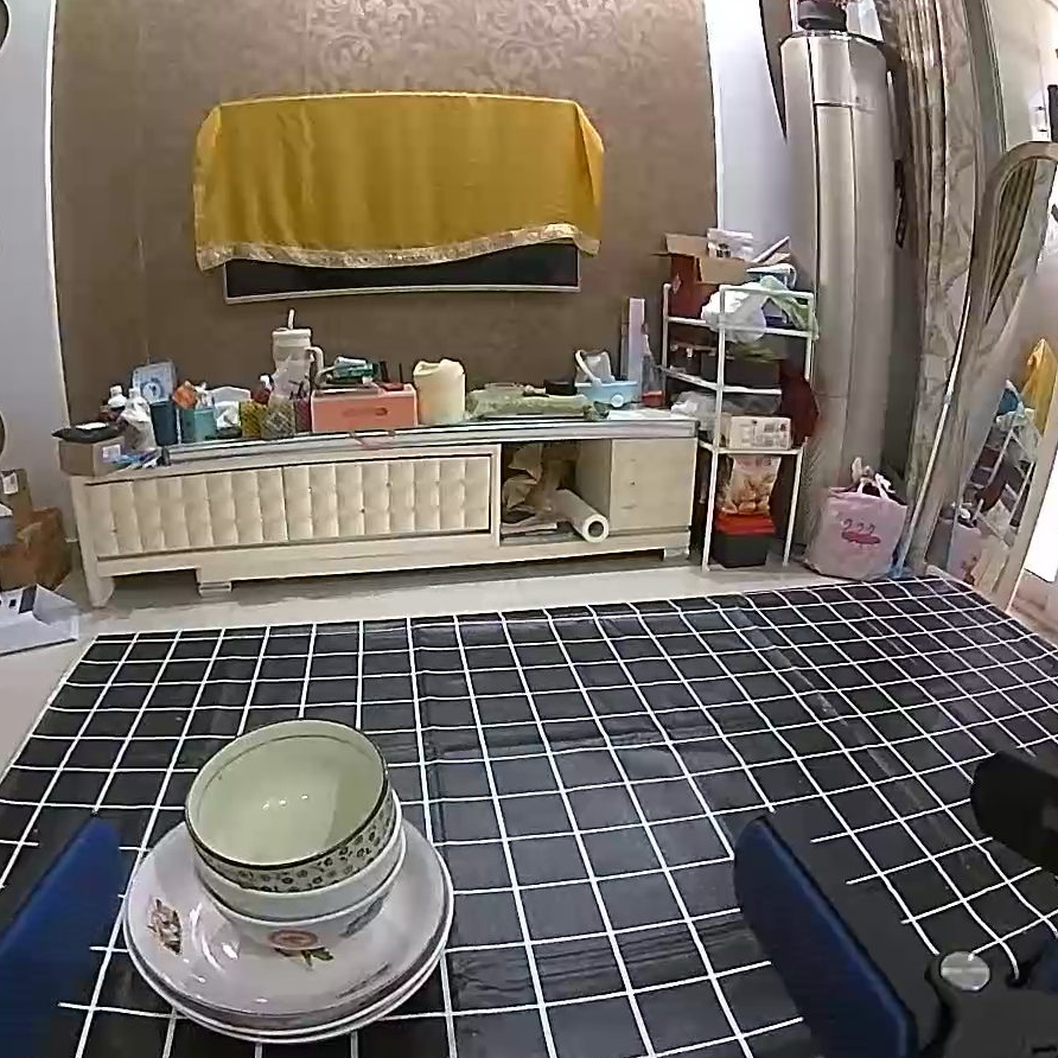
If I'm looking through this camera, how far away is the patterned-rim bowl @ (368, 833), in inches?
12.6 in
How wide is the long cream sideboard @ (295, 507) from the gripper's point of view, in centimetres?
37.0 cm
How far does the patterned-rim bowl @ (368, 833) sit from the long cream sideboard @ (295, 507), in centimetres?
161.5 cm
